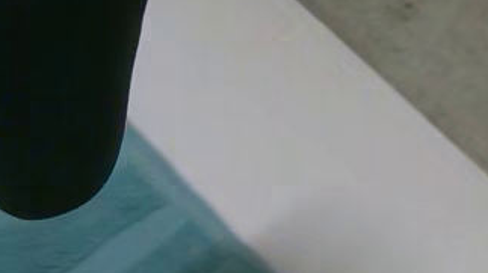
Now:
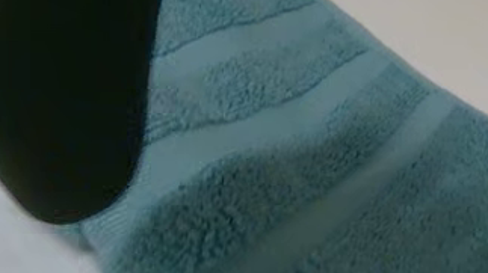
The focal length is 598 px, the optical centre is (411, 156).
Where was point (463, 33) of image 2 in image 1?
[294, 160]
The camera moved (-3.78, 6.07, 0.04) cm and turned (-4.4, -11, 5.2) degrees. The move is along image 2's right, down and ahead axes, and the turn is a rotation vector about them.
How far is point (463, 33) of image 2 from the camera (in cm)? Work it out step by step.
Match in image 1: (294, 160)
Lens distortion: small
Without the rotation = (294, 160) rotated by (4.4, 11, -5.2) degrees = (409, 120)
Parallax in y = 120 − 33 = 87 px
Pixels from centre = 120 − 156 = -36 px
Depth = (focal length × move down − pixels from centre × move ahead) ÷ parallax = (598 × 6.07 − (-36) × 0.04) ÷ 87 = (3629.86 − (-1.44)) ÷ 87 = 3631.3 ÷ 87 = 41.7 cm
